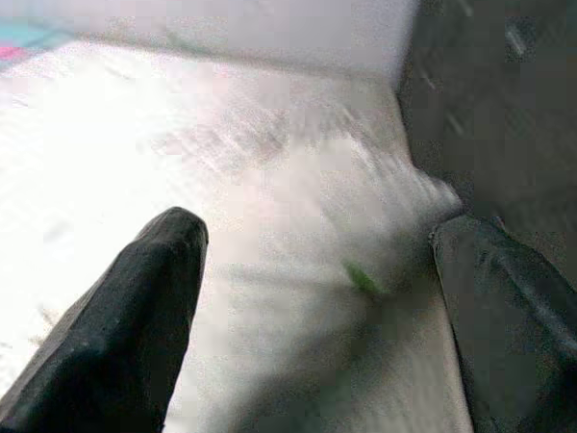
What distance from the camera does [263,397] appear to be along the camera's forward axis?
0.364 metres

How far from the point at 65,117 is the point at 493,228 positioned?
1.125 m

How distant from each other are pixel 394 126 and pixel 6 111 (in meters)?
1.039

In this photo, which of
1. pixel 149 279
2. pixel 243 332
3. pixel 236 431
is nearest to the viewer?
pixel 149 279

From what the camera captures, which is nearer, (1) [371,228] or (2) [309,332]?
(2) [309,332]

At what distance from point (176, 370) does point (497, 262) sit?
68 millimetres

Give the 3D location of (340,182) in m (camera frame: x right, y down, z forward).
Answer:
(0.080, -0.051, 0.587)

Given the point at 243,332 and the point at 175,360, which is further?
the point at 243,332

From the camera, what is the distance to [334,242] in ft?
1.601

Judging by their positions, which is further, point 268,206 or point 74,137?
point 74,137

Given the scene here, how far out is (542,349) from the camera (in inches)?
2.42

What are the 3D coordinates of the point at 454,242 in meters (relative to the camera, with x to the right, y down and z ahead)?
(0.040, 0.006, 0.094)

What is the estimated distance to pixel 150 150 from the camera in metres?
0.911

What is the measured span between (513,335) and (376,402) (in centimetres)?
48.3

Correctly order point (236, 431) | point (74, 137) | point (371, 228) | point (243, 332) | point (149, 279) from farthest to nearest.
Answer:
point (74, 137) → point (371, 228) → point (243, 332) → point (236, 431) → point (149, 279)

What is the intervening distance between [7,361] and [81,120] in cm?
67.5

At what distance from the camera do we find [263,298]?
1.387 feet

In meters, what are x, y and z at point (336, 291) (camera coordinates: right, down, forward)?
(0.055, 0.086, 0.451)

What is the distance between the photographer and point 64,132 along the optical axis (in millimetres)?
942

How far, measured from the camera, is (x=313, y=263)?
18.22 inches

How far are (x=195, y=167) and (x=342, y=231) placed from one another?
0.476 metres

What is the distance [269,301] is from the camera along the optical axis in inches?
16.62

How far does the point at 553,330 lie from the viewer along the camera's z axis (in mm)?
61
